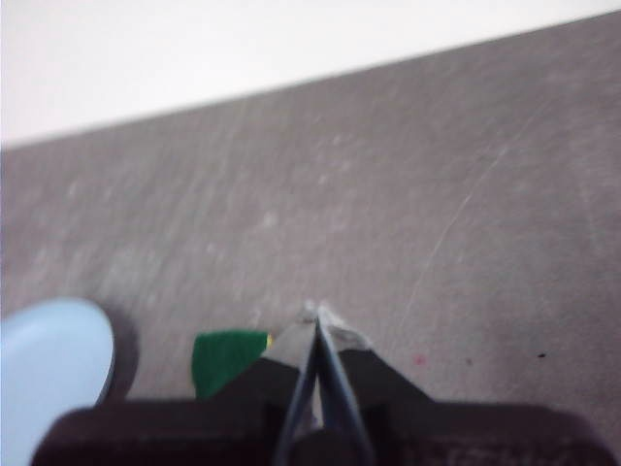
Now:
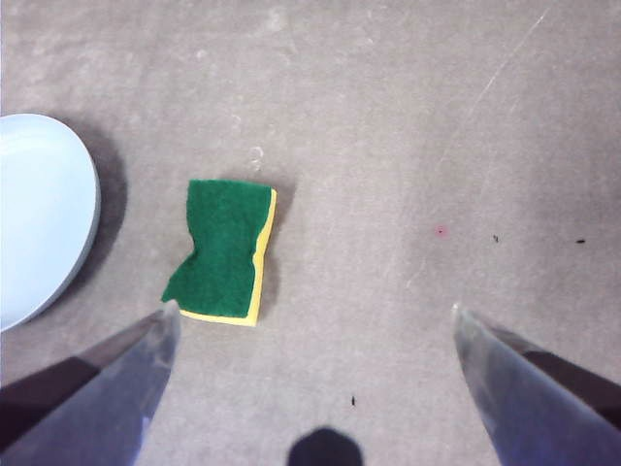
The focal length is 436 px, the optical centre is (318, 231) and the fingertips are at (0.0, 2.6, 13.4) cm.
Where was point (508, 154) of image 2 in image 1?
[465, 292]
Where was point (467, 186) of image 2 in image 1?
[436, 320]
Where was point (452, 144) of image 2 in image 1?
[417, 289]
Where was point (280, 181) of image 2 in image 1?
[276, 333]
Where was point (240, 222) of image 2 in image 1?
[239, 364]
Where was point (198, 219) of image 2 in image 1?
[201, 368]
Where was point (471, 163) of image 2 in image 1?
[435, 302]
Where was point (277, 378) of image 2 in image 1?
out of view
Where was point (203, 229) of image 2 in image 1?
[205, 376]
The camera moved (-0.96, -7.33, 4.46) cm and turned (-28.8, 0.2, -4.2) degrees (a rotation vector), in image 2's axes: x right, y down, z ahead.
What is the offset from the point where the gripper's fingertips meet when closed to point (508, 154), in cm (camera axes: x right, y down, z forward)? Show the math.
In image 1: (465, 292)
Lens distortion: small
Corrected for the turn = (465, 292) rotated by (28.8, -0.2, 4.2) degrees = (474, 77)
Parallax in y = 77 - 154 = -77 px
Pixels from centre = 77 - 231 = -154 px
Depth = (focal length · move down - pixels from centre · move ahead) / parallax = (436 · (-7.33) - (-154) · 4.46) / (-77) = (-3195.88 - (-686.84)) / (-77) = -2509.04 / (-77) = 32.6 cm
Right of the camera = (x - centre x) · depth / focal length = (508 - 318) · 32.6 / 436 = 14.2 cm
Down from the camera = (y - centre y) · depth / focal length = (154 - 231) · 32.6 / 436 = -5.8 cm
Offset = (right, down, depth) - fingertips = (14.2, -5.8, 32.6) - (0.0, 2.6, 13.4) = (14.2, -8.4, 19.2) cm
Is that point where the fingertips would close? no
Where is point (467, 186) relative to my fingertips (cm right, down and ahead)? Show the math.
In image 1: (436, 320)
Lens distortion: small
Corrected for the turn = (436, 320) rotated by (28.8, -0.2, 4.2) degrees = (438, 105)
Parallax in y = 105 - 186 = -81 px
Pixels from centre = 105 - 231 = -126 px
Depth = (focal length · move down - pixels from centre · move ahead) / parallax = (436 · (-7.33) - (-126) · 4.46) / (-81) = (-3195.88 - (-561.96)) / (-81) = -2633.92 / (-81) = 32.5 cm
Right of the camera = (x - centre x) · depth / focal length = (467 - 318) · 32.5 / 436 = 11.1 cm
Down from the camera = (y - centre y) · depth / focal length = (186 - 231) · 32.5 / 436 = -3.4 cm
Offset = (right, down, depth) - fingertips = (11.1, -3.4, 32.5) - (0.0, 2.6, 13.4) = (11.1, -6.0, 19.1) cm
Is that point where the fingertips would close? no
